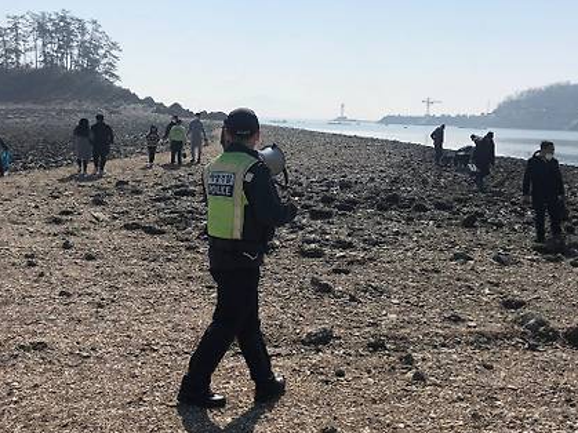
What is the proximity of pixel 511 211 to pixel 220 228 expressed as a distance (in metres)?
14.4

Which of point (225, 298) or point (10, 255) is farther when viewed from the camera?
point (10, 255)

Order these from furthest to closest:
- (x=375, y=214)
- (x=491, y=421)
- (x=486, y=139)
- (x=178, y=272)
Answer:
(x=486, y=139), (x=375, y=214), (x=178, y=272), (x=491, y=421)

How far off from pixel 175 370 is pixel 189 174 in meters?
18.2

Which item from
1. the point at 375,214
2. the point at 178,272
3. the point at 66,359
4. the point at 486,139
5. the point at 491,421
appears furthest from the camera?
the point at 486,139

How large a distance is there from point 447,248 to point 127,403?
8431 mm

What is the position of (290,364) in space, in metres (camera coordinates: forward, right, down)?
(6.69, 0.02, 1.42)

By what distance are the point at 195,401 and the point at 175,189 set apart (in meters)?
14.4

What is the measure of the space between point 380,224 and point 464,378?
9218 millimetres

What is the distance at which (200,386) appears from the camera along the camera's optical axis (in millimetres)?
5575

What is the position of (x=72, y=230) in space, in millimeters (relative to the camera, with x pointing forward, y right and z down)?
(13498, -4184, 274)

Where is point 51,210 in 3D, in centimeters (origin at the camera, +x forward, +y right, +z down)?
(1589, -540, -15)

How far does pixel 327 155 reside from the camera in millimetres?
38745

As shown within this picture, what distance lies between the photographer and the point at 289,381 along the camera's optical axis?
6.26 meters

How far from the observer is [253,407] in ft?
18.5

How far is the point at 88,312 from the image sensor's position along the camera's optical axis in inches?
327

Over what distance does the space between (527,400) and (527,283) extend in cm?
484

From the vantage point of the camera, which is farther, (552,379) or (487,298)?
(487,298)

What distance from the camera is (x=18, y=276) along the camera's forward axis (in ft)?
32.4

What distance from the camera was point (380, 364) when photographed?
6.70 m

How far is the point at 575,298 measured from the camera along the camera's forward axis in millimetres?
9513

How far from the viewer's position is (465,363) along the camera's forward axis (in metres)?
6.76

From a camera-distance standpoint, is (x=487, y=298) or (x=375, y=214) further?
(x=375, y=214)
